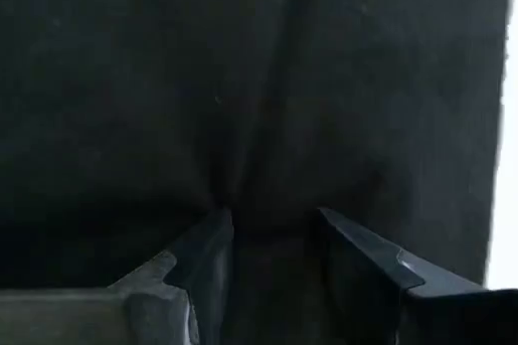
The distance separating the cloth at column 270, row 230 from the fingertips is 2mm.
